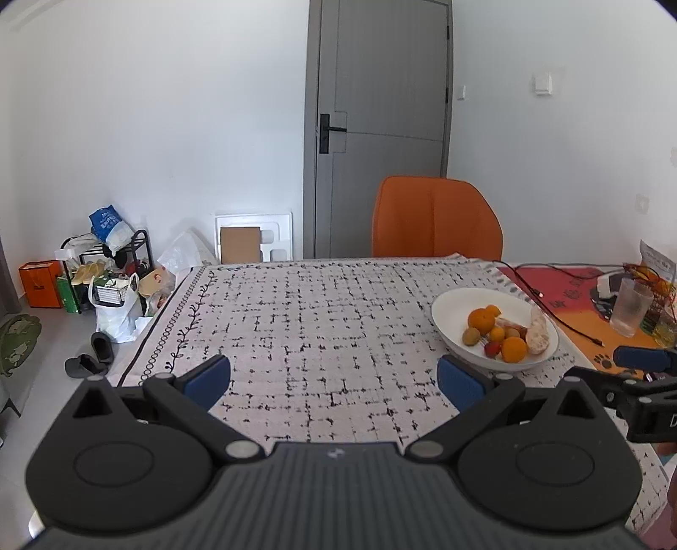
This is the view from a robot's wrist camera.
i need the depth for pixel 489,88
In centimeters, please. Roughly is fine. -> 117
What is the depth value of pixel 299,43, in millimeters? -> 1338
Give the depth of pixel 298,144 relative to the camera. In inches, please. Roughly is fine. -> 63
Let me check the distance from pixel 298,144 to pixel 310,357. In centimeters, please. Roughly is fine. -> 149
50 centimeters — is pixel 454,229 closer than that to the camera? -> no
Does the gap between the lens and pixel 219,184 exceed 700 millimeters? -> yes
